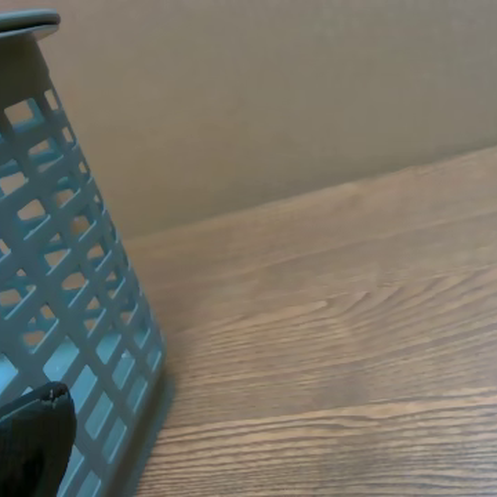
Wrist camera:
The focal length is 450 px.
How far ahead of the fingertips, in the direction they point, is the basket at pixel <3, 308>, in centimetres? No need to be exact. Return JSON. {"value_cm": 10}
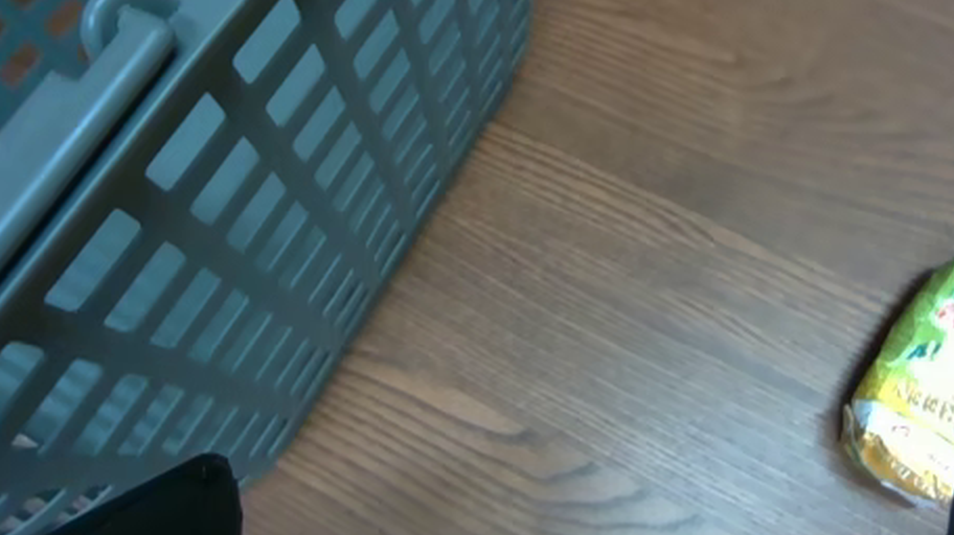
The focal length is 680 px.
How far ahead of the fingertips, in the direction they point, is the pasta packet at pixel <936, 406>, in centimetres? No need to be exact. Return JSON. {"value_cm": 21}
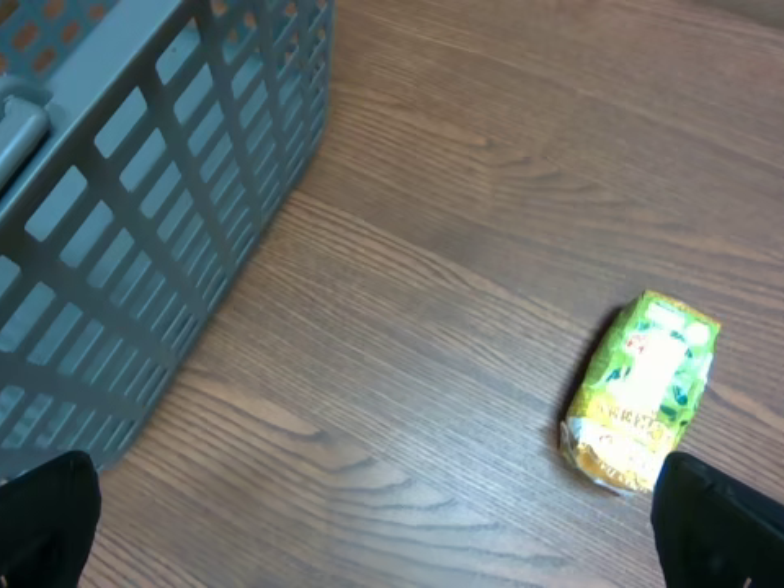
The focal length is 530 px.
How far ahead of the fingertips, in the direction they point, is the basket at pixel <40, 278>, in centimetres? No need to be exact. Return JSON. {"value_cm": 9}
